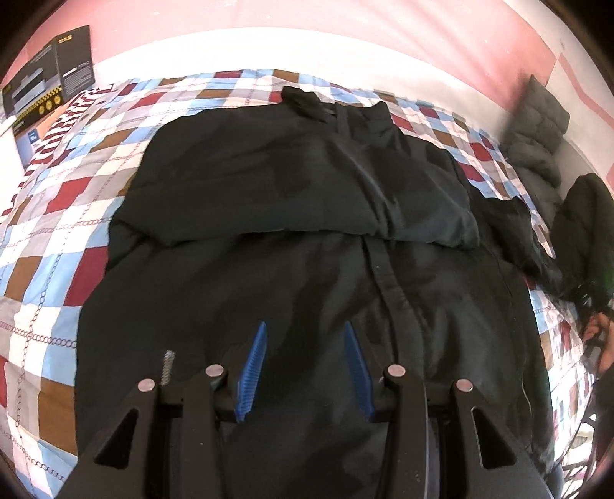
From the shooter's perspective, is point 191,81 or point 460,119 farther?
point 460,119

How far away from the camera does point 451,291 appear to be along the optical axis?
19.0 centimetres

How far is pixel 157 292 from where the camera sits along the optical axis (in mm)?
145

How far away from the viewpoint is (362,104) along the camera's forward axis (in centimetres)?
47.4

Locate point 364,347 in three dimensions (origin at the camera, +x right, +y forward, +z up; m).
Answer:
(0.024, 0.087, -0.033)

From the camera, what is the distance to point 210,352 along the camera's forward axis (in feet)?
0.437

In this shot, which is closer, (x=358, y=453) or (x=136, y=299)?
(x=358, y=453)

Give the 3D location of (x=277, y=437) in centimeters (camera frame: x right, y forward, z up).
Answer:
(-1.5, 11.2, -10.3)

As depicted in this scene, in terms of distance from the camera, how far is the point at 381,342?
0.153 meters

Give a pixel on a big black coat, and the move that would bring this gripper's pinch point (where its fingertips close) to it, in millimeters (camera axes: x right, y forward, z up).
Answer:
(292, 238), offset (-9, 61, 55)

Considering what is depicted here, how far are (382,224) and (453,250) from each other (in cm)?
10.4

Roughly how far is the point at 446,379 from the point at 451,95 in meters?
0.849

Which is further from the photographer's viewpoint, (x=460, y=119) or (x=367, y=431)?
(x=460, y=119)

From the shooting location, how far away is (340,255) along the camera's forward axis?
0.637ft

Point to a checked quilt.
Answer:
(50, 246)

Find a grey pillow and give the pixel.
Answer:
[541, 127]

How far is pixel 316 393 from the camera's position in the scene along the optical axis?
0.129 m

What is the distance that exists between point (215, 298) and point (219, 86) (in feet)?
1.688

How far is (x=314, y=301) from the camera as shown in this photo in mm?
164

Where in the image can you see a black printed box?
(50, 73)
